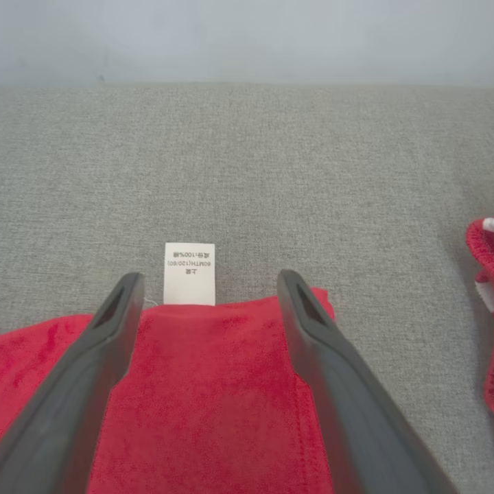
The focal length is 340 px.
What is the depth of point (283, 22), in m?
0.34
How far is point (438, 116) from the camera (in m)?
0.24
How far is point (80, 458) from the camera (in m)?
0.06
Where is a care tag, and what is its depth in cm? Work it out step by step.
Pixel: (190, 274)
Endpoints: (163, 273), (215, 274)
Size in pixels = sqrt((215 - 163)**2 + (274 - 273)**2) = 52 px
Actual size ~ 2.7 cm
Distance from the camera = focal length * actual size / size in pixels = 340 * 2.7 / 52 = 17.7 cm
